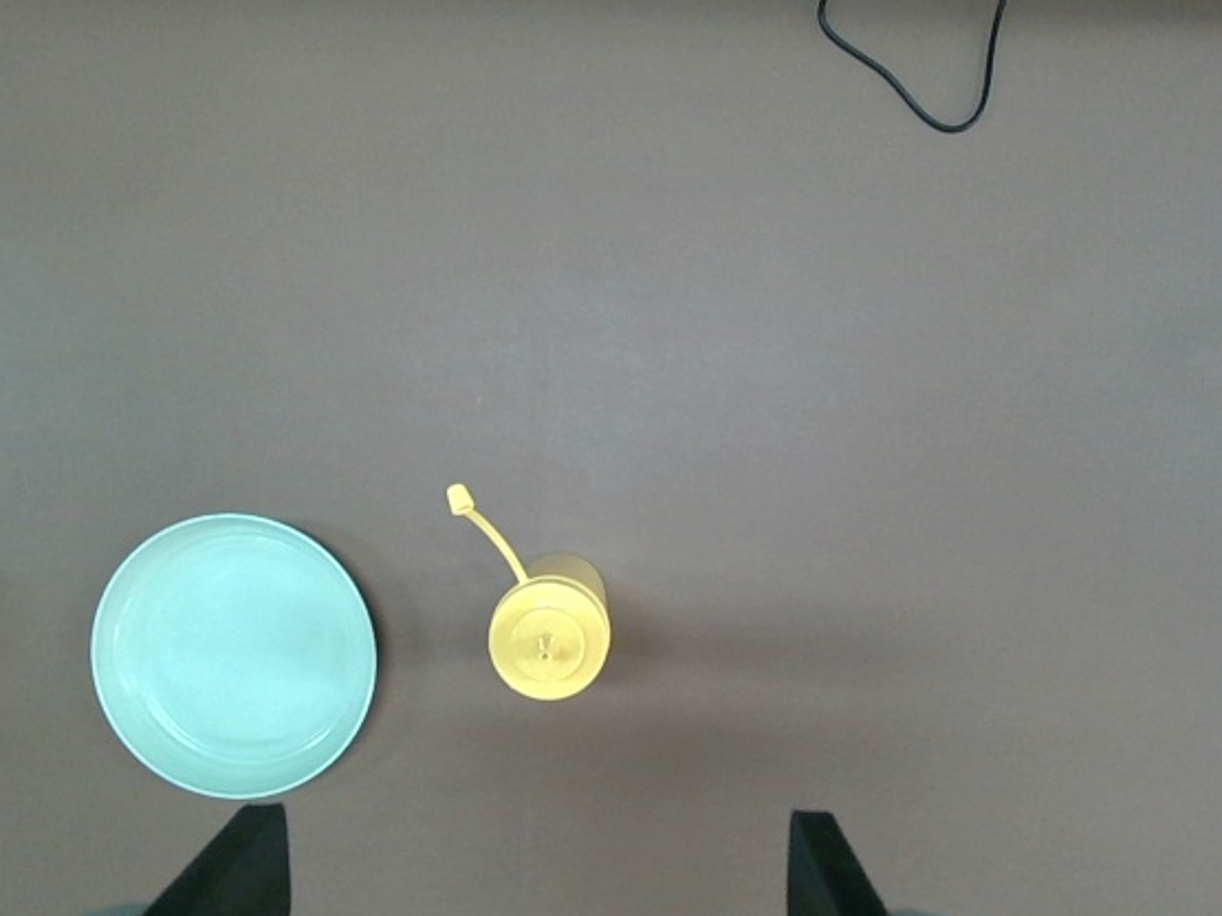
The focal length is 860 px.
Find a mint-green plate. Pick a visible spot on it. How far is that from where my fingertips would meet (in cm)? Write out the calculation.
Where the fingertips would meet: at (546, 831), depth ≈ 16.4 cm
Mint-green plate: at (232, 628), depth ≈ 59.7 cm
Forward = object depth − fingertip depth = 59.7 − 16.4 = 43.3 cm
Right of the fingertips ≈ -24.9 cm
Down from the fingertips ≈ 1.6 cm
Straight-line distance = √(forward² + right² + down²) = √(43.3² + (-24.9)² + 1.6²) = 50.0 cm
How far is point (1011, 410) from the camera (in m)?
0.585
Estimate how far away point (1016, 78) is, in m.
0.573
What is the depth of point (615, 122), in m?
0.580
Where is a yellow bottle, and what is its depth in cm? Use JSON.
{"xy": [549, 628], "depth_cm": 42.7}
